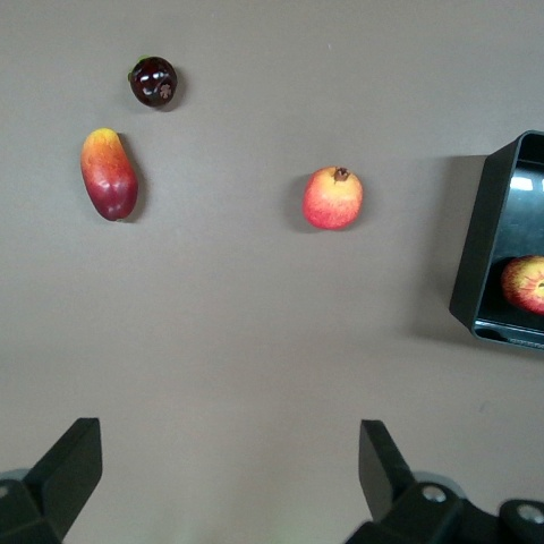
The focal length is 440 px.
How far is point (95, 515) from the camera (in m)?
0.687
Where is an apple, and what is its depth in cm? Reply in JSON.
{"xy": [534, 282], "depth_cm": 53.4}
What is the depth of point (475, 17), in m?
0.561
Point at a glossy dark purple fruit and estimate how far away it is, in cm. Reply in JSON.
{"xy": [154, 79], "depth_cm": 55.2}
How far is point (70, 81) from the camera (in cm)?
60.8
